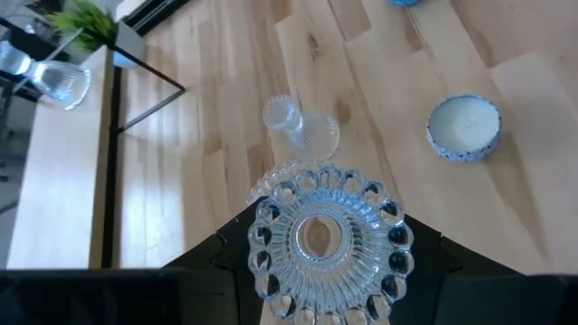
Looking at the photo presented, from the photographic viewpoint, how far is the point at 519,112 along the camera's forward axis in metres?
0.275

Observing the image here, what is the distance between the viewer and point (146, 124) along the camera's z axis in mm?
576

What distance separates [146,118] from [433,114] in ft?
1.720

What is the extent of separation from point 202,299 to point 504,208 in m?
0.299

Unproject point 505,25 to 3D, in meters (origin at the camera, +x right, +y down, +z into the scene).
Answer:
(0.224, -0.146, 0.302)

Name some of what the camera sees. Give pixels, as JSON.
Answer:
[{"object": "glass holder", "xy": [327, 236]}]

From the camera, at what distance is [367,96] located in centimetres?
35.9

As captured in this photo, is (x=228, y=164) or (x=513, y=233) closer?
(x=513, y=233)

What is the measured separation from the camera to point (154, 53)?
2.081 feet

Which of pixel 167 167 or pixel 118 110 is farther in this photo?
pixel 118 110

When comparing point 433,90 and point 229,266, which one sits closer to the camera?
point 229,266

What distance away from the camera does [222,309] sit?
0.056 m

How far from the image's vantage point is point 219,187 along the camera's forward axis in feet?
1.439

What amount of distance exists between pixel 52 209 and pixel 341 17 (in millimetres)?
461

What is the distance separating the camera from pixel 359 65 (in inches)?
14.76

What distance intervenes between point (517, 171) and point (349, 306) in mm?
275

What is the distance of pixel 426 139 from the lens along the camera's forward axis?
1.020ft

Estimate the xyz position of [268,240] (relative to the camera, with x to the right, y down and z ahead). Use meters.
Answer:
(-0.006, 0.019, 0.073)
